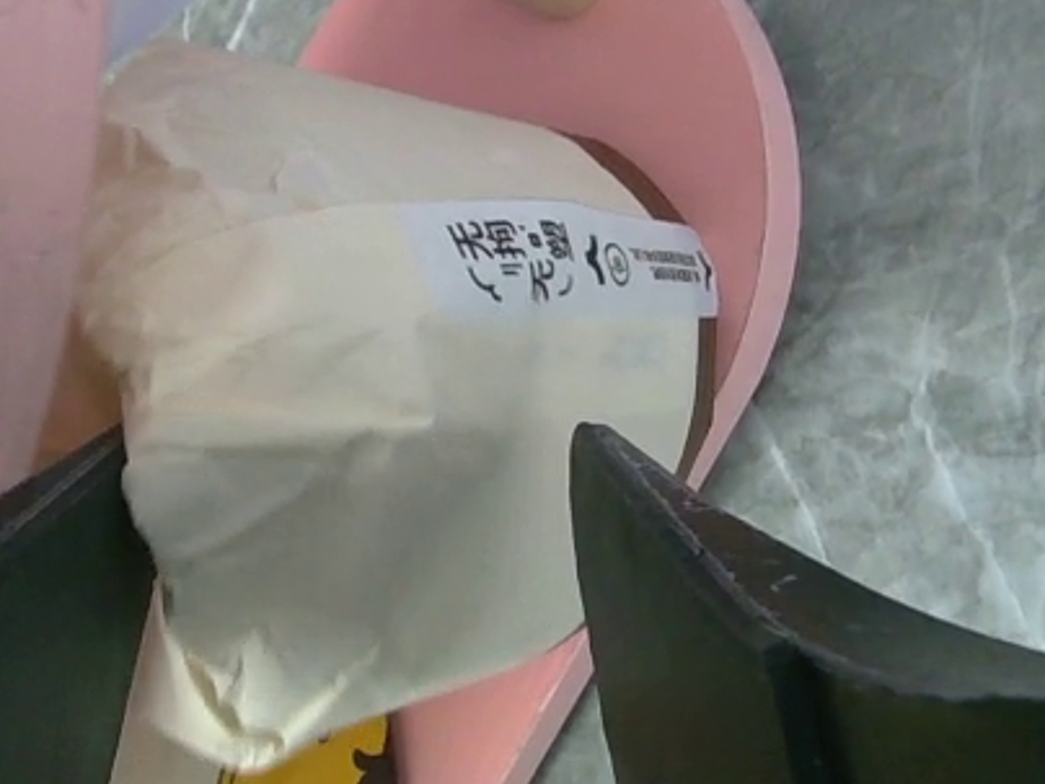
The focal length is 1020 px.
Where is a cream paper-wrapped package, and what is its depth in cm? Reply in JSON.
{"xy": [363, 301], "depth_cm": 14.1}
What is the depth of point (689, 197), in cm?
22.8
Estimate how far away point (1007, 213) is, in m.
0.21
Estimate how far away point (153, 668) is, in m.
0.14
